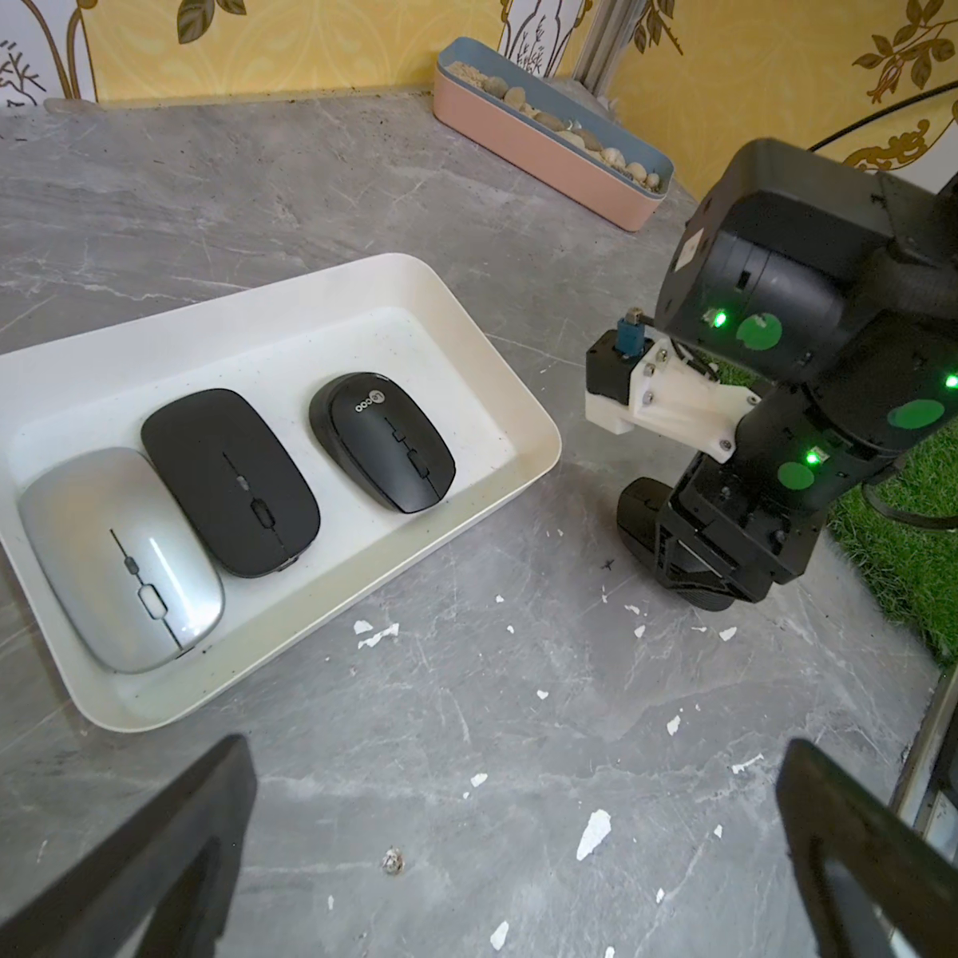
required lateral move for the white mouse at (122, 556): Left.
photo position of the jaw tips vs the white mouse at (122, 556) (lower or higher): Lower.
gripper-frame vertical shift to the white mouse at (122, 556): 0.06m down.
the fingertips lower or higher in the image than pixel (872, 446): Lower.
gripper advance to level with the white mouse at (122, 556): 0.14m.
